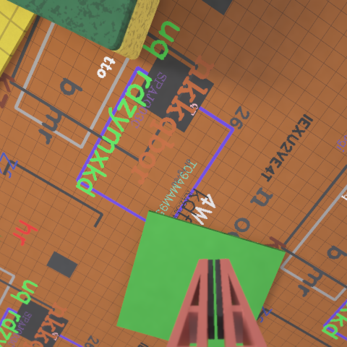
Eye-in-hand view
What's the depth of the tile near 175,268 in this frame? Report lengths in cm. Round it. Say it as you would aloud.
nineteen centimetres
What's the depth of point 32,301 in this frame? Report lengths in cm. Round it. Say it as you would aloud.
twenty-two centimetres
What's the depth of point 244,124 in this frame? Report lengths in cm. Round it. Say it as you would aloud.
sixteen centimetres
